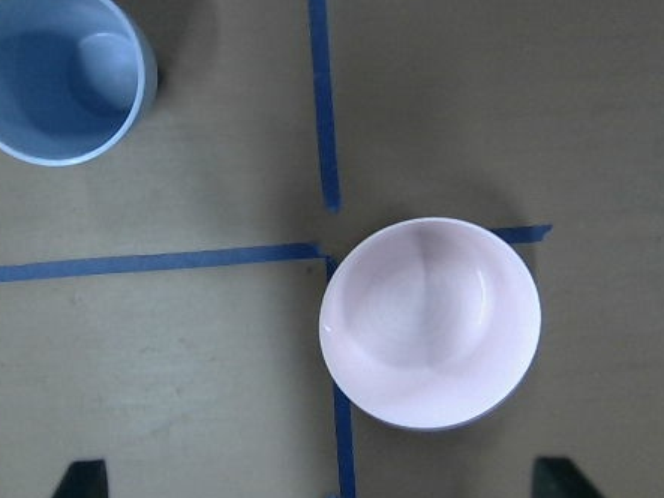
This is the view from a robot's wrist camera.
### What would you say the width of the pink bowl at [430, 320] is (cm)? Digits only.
11.9

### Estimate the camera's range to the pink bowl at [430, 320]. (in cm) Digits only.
41.7

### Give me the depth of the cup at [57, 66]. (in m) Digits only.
0.384

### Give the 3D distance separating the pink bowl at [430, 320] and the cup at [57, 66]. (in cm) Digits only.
26.1

